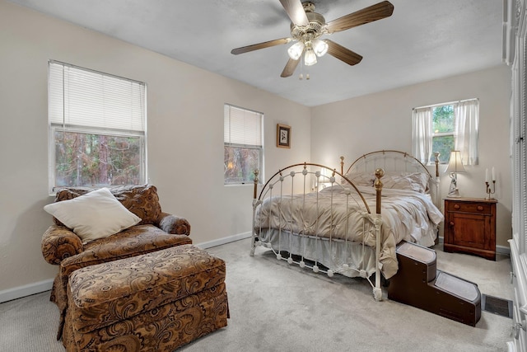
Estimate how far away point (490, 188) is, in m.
3.306
